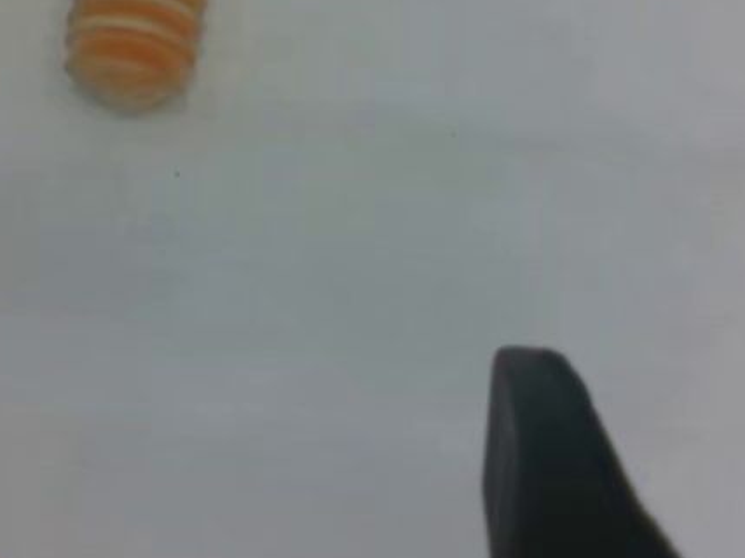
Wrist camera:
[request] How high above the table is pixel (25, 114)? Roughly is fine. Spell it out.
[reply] Zero millimetres.
